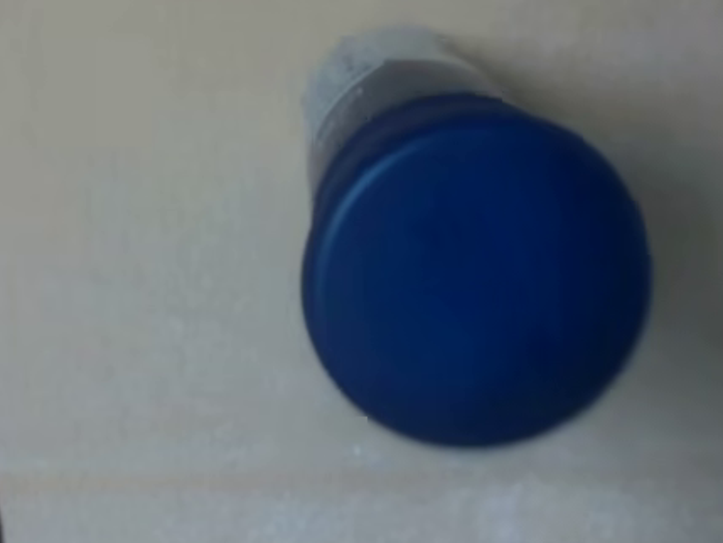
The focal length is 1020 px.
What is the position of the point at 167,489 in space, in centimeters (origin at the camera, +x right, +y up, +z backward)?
(-6.2, -7.0, -33.4)

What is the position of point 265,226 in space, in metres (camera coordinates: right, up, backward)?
(-0.029, 0.014, -0.311)

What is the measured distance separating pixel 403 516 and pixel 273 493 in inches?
1.72

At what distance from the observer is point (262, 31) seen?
294 millimetres

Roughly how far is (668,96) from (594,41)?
0.095 ft

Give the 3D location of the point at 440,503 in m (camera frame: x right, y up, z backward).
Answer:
(0.026, -0.076, -0.341)

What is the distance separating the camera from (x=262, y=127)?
0.30 meters

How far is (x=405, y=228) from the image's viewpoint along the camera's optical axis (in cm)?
13.2

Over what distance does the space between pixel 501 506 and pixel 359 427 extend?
0.183 feet

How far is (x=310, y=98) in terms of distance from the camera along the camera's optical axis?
0.30 m

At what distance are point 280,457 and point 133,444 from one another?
0.05 metres

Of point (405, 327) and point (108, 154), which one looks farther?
point (108, 154)

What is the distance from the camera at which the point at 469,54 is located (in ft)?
0.98

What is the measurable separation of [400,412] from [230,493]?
0.688 feet

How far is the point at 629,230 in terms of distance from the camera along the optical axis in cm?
13.5

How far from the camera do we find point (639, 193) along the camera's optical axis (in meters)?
0.32

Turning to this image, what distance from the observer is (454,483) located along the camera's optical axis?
0.34 meters

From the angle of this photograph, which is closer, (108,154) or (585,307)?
(585,307)

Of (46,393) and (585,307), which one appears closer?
(585,307)

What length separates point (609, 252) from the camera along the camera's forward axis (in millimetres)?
135

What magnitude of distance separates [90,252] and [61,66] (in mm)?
55
